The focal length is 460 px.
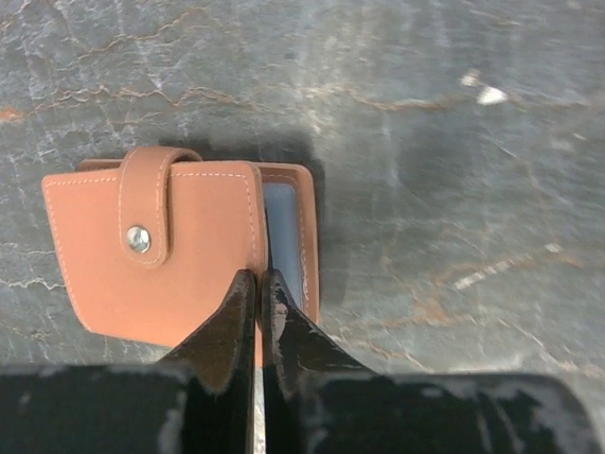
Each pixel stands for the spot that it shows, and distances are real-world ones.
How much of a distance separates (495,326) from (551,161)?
57 mm

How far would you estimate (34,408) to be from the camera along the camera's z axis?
30 mm

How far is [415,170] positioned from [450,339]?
2.45 inches

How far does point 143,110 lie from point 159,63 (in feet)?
0.06

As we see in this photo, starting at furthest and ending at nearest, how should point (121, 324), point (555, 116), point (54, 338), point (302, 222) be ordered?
point (54, 338)
point (121, 324)
point (302, 222)
point (555, 116)

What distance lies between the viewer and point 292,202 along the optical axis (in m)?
0.15

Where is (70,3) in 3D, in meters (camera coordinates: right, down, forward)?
(-0.085, -0.082, 0.160)

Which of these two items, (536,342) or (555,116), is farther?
(536,342)

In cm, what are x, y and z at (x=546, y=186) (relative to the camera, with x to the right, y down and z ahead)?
(7.0, -1.2, 13.7)

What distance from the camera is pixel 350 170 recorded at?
153 mm

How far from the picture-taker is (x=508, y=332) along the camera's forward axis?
15.8cm

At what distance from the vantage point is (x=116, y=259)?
16.7cm

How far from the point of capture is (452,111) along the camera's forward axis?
0.449 feet

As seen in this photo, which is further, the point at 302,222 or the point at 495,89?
the point at 302,222

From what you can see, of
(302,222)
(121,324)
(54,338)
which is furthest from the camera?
(54,338)

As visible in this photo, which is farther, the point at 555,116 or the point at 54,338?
the point at 54,338

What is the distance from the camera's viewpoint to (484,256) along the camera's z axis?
0.493 feet

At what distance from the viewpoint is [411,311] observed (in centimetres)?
16.5

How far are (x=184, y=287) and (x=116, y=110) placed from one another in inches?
2.92

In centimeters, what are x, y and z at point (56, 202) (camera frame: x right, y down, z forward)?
(-9.4, -0.9, 16.7)

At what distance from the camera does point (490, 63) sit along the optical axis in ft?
0.42

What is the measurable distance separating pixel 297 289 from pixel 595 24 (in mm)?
109

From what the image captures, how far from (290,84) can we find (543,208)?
0.278 feet
